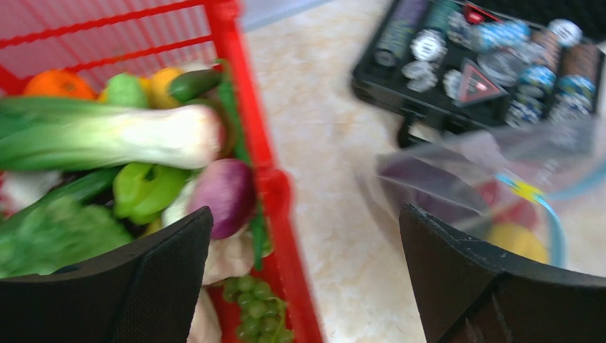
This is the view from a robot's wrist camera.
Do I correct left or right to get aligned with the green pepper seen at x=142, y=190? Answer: left
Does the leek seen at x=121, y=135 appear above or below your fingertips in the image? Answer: above
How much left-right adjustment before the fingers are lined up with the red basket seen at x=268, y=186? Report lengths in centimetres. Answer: left: 2 centimetres
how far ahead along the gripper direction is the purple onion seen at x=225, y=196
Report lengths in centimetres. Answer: 7 centimetres
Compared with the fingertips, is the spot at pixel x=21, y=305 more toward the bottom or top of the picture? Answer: bottom
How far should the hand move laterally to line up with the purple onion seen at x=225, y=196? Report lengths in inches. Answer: left: 3 inches
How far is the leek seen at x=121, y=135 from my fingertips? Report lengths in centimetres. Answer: 21 centimetres
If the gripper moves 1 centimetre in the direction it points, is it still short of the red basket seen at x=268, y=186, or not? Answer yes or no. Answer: yes
